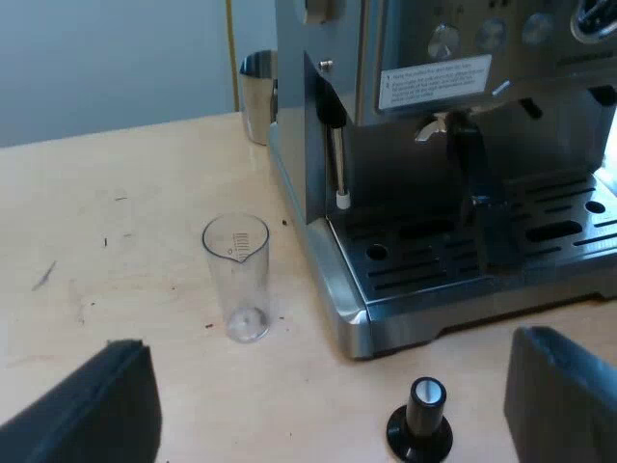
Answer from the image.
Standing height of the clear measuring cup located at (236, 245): 111 mm
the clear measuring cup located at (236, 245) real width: 42 mm
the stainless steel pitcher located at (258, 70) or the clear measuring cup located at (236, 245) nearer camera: the clear measuring cup
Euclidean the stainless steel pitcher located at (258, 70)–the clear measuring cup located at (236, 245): 295 mm
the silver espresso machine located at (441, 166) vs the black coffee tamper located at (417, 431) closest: the black coffee tamper
